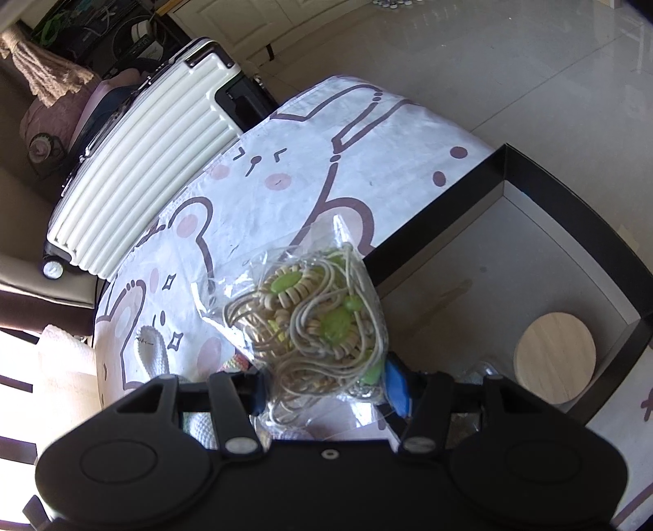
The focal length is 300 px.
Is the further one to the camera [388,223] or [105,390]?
[105,390]

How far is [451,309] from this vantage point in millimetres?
229

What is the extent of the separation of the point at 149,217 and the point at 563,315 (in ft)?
1.812

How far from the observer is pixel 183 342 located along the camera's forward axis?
0.347 meters

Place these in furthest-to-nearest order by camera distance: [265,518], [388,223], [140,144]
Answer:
[140,144] > [388,223] > [265,518]

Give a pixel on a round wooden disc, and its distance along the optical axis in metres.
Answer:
(555, 360), 0.169 metres

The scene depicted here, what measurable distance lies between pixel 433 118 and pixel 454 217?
0.167 metres

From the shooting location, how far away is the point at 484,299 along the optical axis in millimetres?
220

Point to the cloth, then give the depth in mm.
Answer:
(285, 163), 364 mm

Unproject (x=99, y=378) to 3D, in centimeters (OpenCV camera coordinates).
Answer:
(-45.5, 18.1, 44.3)

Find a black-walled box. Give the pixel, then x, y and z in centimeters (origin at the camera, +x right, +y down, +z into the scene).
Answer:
[489,172], at (12.7, -9.2, 21.2)

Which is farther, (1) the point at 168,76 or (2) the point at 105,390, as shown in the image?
(2) the point at 105,390

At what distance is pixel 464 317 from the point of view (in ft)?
0.728

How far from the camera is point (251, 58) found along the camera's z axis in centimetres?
95.6

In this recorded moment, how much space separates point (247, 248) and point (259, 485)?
0.319 m

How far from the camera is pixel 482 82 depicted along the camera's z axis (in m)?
0.469

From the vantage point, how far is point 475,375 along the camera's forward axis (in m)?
0.202

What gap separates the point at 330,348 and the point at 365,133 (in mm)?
289

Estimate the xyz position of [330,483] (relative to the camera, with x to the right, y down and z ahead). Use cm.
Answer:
(-0.1, 3.6, 4.7)

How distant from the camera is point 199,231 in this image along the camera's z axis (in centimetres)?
40.0
